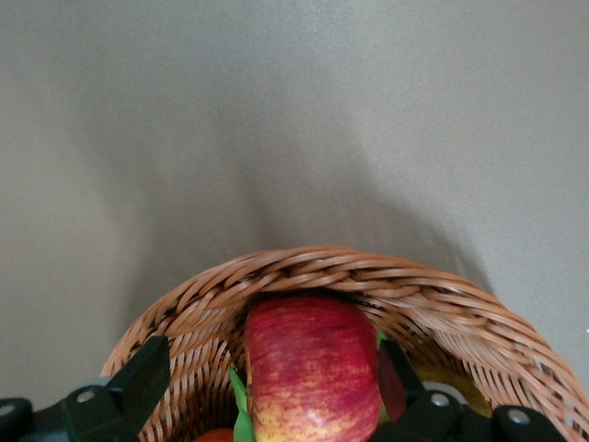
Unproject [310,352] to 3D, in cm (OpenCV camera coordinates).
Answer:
(0.5, 4.9, 13.7)

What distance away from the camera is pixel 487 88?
0.183 m

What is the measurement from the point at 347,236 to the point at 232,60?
0.116 meters

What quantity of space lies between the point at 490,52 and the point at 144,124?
0.190 meters

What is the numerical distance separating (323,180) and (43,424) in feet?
0.511

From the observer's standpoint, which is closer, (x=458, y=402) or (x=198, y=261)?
(x=458, y=402)

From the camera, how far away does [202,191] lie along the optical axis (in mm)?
210

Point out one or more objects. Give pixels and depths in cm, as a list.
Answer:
- apple (311,367): 13.5 cm

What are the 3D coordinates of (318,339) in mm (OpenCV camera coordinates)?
(8, 45, 140)

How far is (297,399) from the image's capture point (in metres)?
0.132

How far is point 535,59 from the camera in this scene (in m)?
0.178

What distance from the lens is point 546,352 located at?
14.0cm

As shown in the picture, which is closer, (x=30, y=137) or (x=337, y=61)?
(x=337, y=61)

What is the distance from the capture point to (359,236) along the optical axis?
0.670 ft

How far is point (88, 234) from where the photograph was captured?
0.732 ft

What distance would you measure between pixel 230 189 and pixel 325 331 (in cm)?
10.3

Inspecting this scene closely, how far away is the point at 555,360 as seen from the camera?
140 millimetres

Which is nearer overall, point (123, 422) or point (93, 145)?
point (123, 422)
